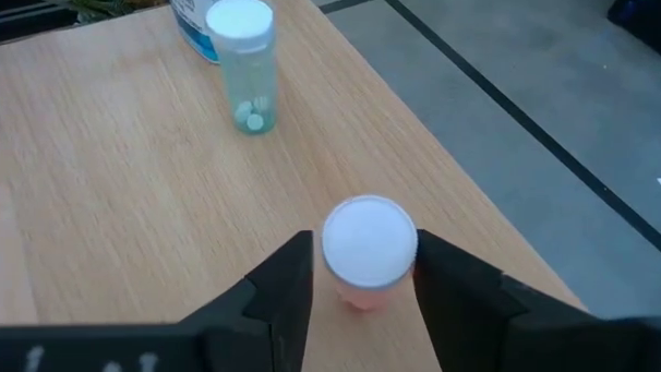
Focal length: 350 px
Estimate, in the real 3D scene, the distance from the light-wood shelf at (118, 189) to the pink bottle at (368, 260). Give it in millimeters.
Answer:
About 131 millimeters
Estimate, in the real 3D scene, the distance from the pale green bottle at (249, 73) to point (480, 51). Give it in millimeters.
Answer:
About 1990 millimeters
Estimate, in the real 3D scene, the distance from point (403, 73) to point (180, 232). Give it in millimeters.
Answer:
About 1670 millimeters
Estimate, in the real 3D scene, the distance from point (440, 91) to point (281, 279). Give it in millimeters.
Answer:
About 1717 millimeters
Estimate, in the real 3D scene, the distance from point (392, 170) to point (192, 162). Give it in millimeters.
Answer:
About 99 millimeters
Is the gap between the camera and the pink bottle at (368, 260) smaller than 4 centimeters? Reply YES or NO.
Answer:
NO
